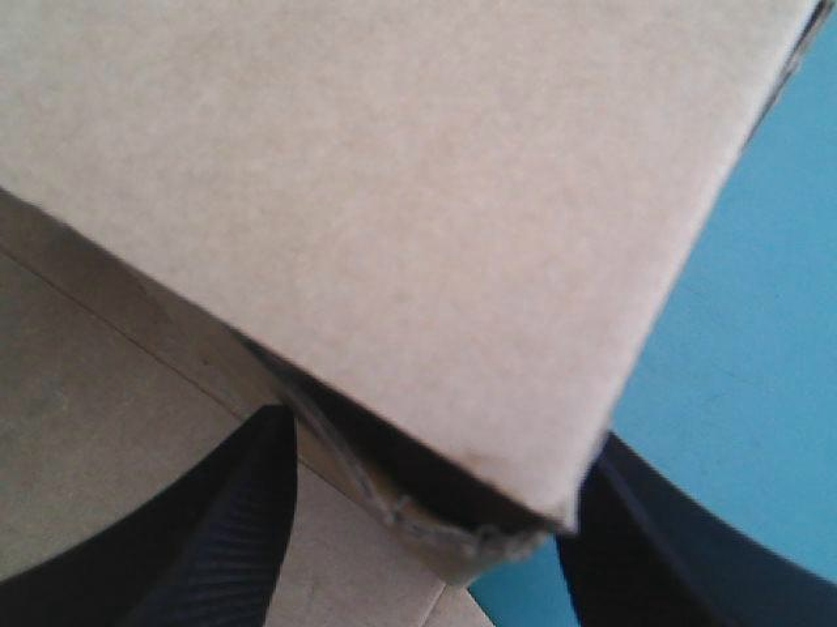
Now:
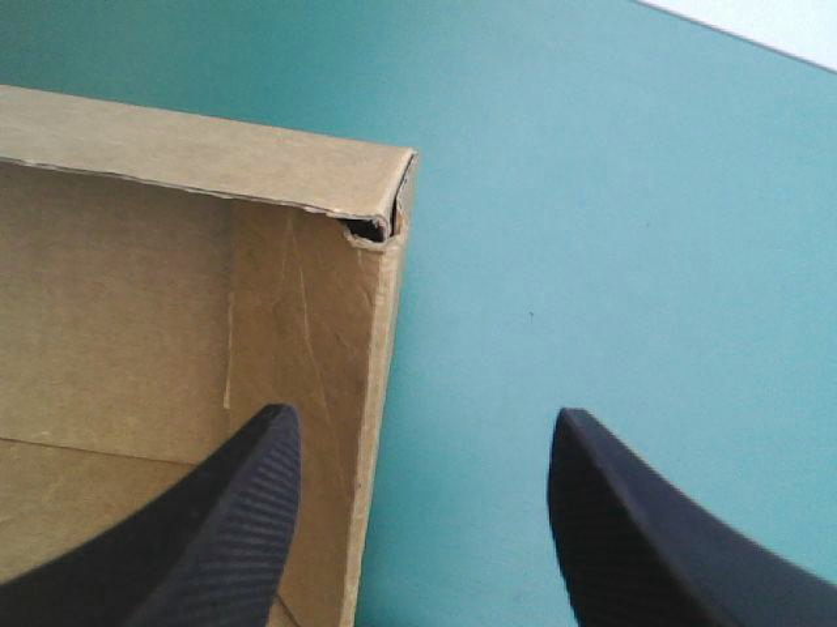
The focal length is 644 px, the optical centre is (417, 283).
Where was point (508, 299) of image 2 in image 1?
out of view
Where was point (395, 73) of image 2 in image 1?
out of view
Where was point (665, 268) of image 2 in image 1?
out of view
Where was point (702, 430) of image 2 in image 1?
out of view
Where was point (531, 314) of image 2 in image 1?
out of view
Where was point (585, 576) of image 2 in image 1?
on the gripper
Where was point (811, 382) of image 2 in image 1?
out of view
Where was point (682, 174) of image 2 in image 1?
out of view
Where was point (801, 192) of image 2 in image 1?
out of view
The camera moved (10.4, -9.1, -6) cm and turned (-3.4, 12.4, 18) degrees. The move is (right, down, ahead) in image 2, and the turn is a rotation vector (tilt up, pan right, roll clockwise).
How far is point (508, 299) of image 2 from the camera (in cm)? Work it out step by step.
Match in image 1: out of view, so can't triangulate
Depth ≈ 36.6 cm
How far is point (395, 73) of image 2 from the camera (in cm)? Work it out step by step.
Match in image 1: out of view, so can't triangulate
Depth ≈ 39.5 cm
